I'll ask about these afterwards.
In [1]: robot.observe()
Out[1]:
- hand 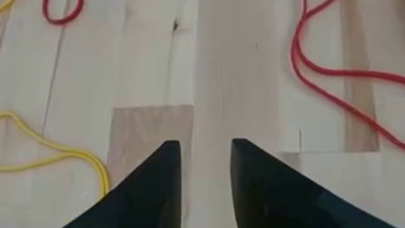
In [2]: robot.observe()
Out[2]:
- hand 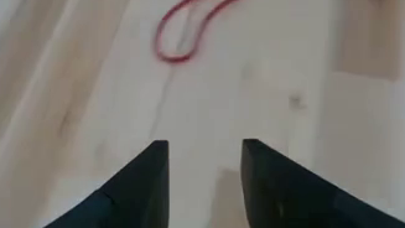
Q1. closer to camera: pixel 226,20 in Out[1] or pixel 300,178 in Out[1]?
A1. pixel 300,178 in Out[1]

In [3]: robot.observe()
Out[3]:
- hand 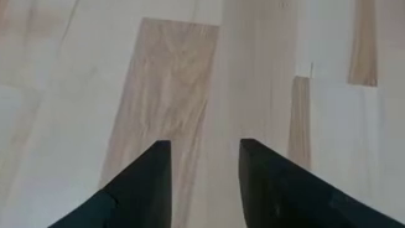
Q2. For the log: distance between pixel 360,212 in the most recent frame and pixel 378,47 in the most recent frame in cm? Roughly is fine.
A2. 18 cm

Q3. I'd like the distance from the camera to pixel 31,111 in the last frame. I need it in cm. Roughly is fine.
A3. 21 cm

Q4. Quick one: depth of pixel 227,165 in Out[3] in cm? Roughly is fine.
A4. 20 cm

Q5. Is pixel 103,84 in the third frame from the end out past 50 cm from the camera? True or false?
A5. false

